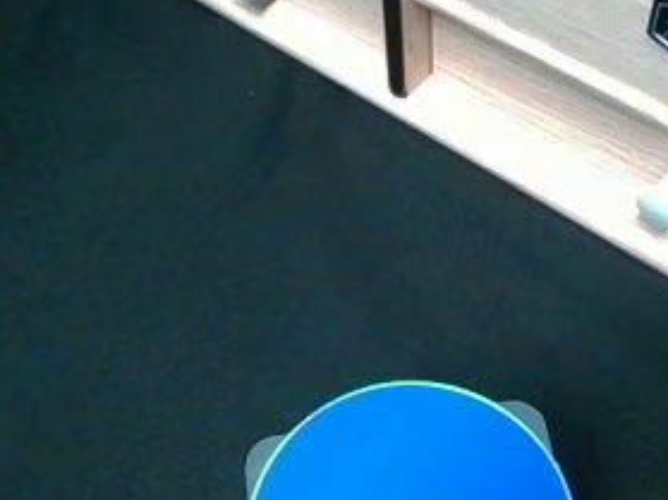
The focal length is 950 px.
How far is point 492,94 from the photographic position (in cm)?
25.4

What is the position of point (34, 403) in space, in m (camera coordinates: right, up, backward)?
(-0.073, -0.038, -0.232)

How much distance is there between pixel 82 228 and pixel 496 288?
0.371 ft

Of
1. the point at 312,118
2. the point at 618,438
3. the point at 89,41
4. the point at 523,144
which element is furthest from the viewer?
the point at 89,41

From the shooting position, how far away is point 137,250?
0.255 m

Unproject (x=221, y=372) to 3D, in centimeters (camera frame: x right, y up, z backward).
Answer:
(-2.7, -3.0, -23.2)

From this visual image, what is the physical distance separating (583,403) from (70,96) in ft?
0.573

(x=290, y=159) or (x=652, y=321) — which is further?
(x=290, y=159)

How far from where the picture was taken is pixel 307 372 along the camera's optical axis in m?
0.230

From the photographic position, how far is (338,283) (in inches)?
9.57

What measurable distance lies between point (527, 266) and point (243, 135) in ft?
0.297

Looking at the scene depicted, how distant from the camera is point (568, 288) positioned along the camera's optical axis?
23.4cm

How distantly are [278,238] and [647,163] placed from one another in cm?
9.6

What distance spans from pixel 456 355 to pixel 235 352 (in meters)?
0.054

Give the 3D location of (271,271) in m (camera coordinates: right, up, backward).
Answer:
(-0.016, -0.006, -0.247)

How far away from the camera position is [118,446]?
0.224 meters

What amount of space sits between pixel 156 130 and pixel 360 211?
0.221 ft

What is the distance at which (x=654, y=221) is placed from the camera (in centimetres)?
22.4

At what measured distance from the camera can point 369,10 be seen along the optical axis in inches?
10.34

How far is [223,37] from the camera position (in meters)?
0.295

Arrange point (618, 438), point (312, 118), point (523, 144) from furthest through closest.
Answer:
point (312, 118) > point (523, 144) > point (618, 438)
